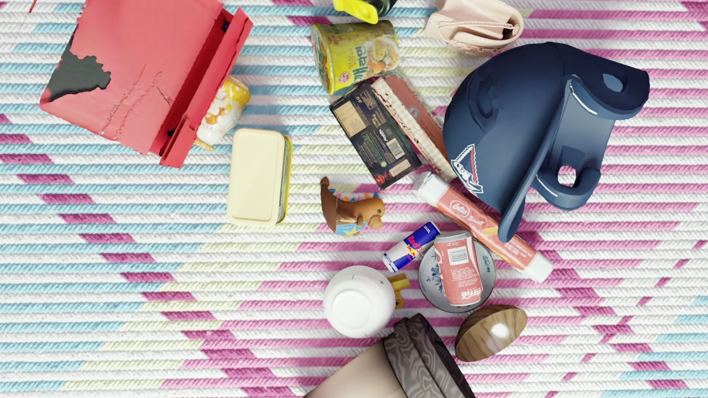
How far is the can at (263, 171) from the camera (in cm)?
71.0
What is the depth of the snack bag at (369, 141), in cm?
75.8
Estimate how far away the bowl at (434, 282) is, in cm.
75.6
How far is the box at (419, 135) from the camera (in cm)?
74.3
